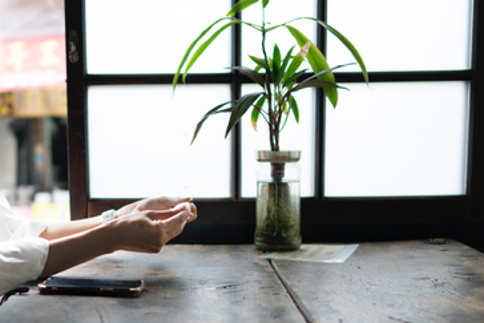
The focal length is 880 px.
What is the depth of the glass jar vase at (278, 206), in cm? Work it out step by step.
Edge pixels: (278, 150), (278, 251)
True size ≈ 22.6 cm
Size in pixels = 251 − 150 = 101 px
Distance from the camera = focal length × true size / size in pixels = 880 × 22.6 / 101 = 196.9 cm
